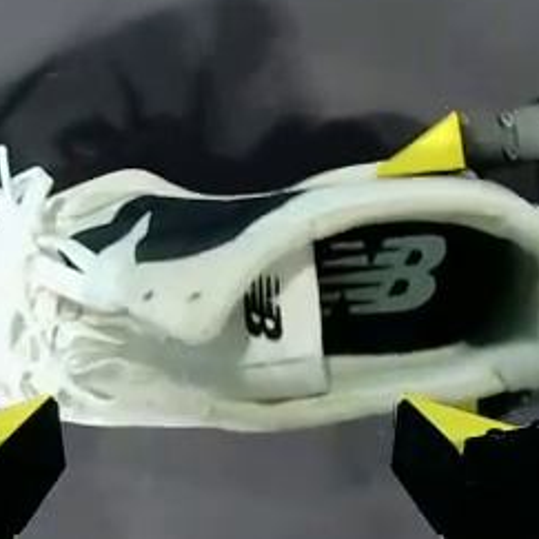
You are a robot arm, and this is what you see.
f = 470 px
Which direction, left or right, should a viewer glance to move from the tongue over to the shoe in this picture?
Left
Suppose the picture is reflected across a vertical line. Would the shoe then sit to the right or left of the tongue?
Right
